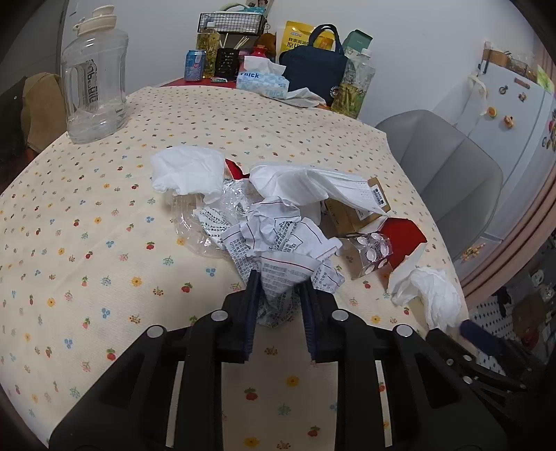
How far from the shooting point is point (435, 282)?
156 mm

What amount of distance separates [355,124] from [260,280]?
0.536 metres

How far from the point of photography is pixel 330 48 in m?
0.589

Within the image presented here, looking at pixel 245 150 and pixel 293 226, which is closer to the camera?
pixel 293 226

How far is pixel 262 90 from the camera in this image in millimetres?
480

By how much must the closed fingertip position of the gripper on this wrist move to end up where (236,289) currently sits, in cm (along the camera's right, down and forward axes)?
(-2.8, 1.1, 0.8)

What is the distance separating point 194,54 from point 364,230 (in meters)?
0.700

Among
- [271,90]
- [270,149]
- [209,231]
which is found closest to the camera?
[209,231]

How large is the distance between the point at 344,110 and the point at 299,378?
63.7 cm

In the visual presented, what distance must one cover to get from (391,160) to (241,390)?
46.3 cm

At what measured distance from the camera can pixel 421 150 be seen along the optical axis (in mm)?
545

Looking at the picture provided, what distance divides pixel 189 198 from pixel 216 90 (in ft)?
1.476

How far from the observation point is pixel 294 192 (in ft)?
0.433

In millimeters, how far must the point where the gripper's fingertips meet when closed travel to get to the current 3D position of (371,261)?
79

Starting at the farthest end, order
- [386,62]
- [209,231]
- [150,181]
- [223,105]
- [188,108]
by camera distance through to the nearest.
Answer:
[386,62] → [223,105] → [188,108] → [150,181] → [209,231]

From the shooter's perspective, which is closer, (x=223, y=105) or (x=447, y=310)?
(x=447, y=310)

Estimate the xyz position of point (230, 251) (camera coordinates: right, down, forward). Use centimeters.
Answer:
(-3.1, 1.9, 13.7)

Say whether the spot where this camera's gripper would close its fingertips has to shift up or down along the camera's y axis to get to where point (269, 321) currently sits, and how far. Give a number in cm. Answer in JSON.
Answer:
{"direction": "down", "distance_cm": 2.7}

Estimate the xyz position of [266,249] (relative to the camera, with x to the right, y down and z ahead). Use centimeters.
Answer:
(-0.6, 1.5, 11.5)

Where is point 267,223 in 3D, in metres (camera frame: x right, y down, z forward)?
(-0.006, 0.001, 0.121)

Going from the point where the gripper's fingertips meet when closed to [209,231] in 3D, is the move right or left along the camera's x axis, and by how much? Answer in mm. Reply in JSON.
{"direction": "left", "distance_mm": 47}

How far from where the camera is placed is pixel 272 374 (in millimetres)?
103

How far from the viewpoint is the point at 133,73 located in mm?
724

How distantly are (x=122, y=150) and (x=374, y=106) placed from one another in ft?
3.534

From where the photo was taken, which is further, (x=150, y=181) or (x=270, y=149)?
(x=270, y=149)

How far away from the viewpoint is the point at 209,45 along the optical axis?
52.9cm

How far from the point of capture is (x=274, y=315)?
119mm
